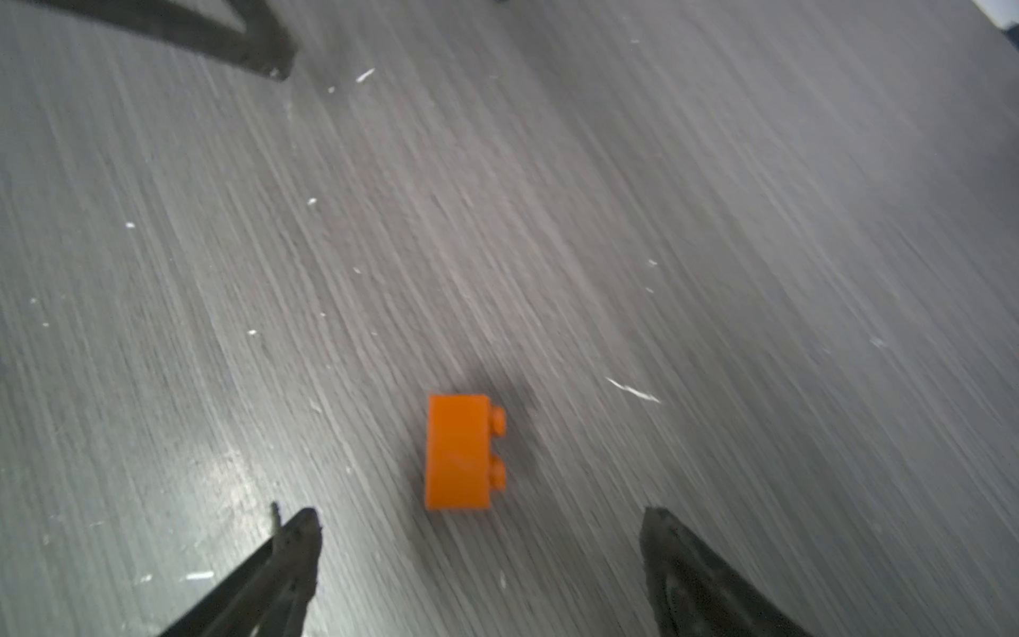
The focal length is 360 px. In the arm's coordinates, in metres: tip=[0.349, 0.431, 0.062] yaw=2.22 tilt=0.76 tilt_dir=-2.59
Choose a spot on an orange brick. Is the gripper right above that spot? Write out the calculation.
Orange brick: at (458, 452)
Where the gripper would land: (488, 498)
Error right in the picture ≈ -0.012 m
Error up in the picture ≈ 0.016 m
Picture right, in the arm's axes = (cos(yaw), sin(yaw)) = (cos(2.22), sin(2.22)) = (-0.605, 0.797)
Picture up, in the arm's axes = (-sin(yaw), cos(yaw)) = (-0.797, -0.605)
Move = error right × picture right + error up × picture up = -0.012 × (-0.605, 0.797) + 0.016 × (-0.797, -0.605) = (-0.005, -0.019) m
Goal = tip + move = (0.349, 0.431) + (-0.005, -0.019) = (0.344, 0.412) m
Length of the move = √((-0.005)² + (-0.019)²) = 0.01965 m
Lined up (within 0.02 m)? 0.01965 < 0.02, so yes
